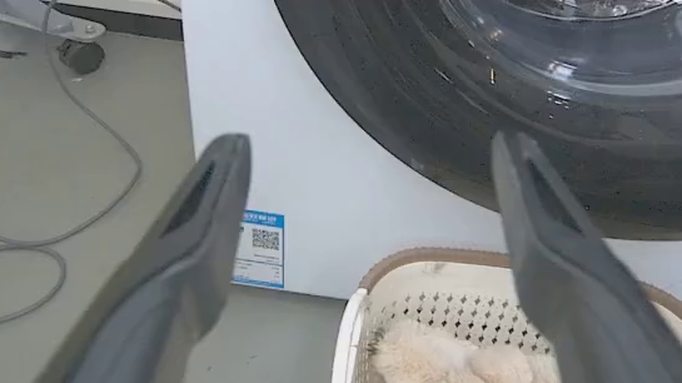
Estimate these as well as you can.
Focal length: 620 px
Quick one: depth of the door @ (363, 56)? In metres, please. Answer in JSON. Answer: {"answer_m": 0.423}
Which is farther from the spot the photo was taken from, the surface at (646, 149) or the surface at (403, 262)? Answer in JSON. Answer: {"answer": "surface at (403, 262)"}
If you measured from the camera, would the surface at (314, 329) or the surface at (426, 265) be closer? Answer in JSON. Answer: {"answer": "surface at (426, 265)"}
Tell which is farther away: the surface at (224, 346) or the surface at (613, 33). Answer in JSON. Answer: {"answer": "surface at (224, 346)"}
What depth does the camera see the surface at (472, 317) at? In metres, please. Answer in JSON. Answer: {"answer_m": 0.578}
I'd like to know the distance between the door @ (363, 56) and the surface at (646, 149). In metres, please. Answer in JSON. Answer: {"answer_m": 0.219}
